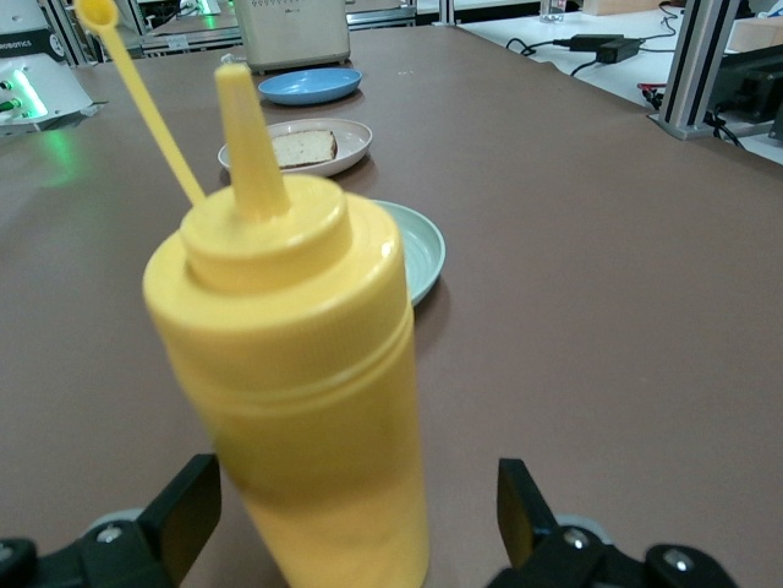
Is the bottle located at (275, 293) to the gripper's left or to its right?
Left.
